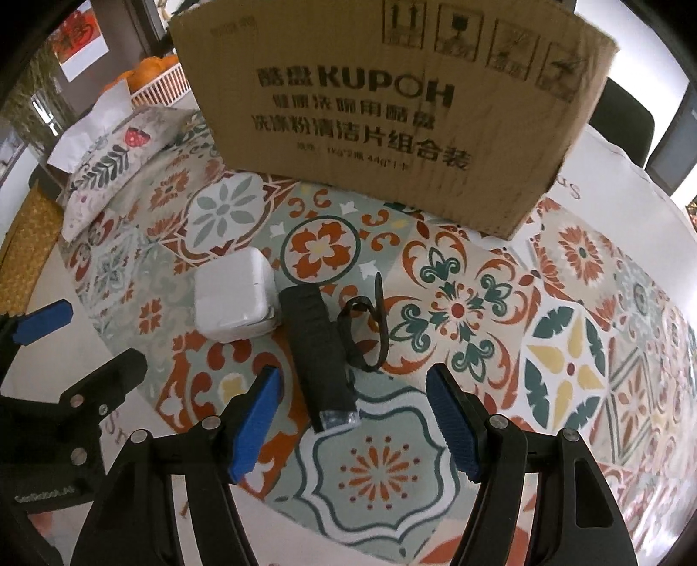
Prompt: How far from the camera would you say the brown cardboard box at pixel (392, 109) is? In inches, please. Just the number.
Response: 4.1

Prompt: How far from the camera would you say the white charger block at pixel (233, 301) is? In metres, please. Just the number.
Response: 0.125

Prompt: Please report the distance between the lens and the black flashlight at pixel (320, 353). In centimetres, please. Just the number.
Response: 11.6

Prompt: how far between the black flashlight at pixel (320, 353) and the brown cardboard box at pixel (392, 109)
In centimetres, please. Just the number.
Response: 12.0

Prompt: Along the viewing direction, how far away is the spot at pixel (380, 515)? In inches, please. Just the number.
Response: 4.2

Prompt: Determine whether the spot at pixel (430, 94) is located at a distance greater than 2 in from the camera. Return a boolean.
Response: true

